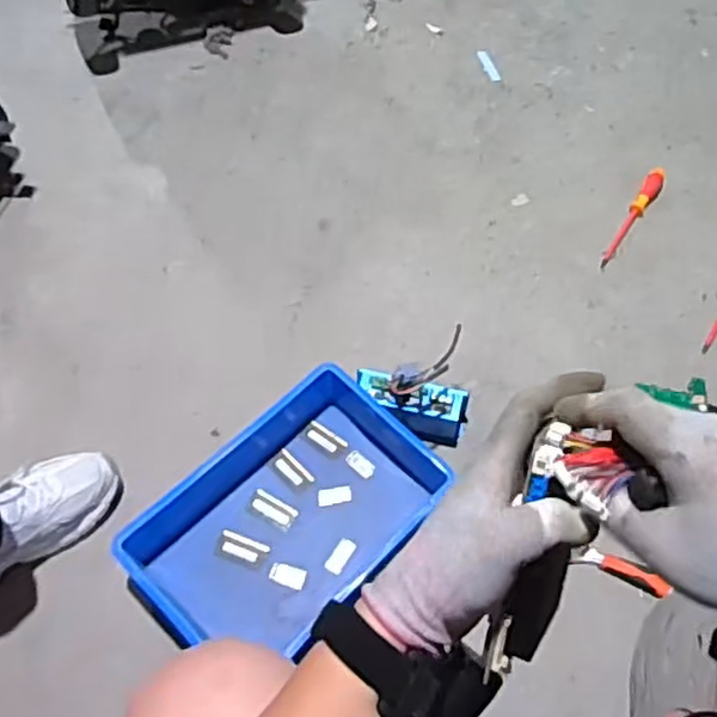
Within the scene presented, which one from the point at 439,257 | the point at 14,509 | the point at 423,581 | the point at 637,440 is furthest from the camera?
the point at 439,257

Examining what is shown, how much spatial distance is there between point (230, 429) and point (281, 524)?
0.163m

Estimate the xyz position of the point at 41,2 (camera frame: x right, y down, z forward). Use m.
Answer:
(-0.644, -0.740, 1.614)

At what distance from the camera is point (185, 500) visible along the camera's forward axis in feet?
3.361

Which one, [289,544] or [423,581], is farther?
[289,544]

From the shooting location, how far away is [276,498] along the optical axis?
1.062 meters

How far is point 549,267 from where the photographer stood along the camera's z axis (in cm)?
125.8

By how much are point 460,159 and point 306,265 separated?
37.6 cm

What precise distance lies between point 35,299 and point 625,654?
1.006 metres

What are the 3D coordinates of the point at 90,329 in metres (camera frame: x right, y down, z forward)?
(-0.398, -0.051, 1.223)

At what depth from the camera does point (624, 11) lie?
157.5 cm

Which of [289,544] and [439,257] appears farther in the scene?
[439,257]

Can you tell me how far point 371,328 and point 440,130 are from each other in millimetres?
465

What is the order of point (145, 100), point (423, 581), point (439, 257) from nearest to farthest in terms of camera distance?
point (423, 581) → point (439, 257) → point (145, 100)

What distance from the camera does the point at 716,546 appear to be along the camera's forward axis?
34.0 cm

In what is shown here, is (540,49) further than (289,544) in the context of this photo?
Yes

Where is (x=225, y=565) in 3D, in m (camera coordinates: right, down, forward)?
(-0.160, 0.257, 1.017)

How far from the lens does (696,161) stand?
4.473 feet

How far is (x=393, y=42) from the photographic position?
1.540m

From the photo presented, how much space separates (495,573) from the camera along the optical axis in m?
0.373

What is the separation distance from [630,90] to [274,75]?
0.728m

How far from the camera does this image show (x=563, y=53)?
150.5cm

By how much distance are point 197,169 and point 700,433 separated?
47.21 inches
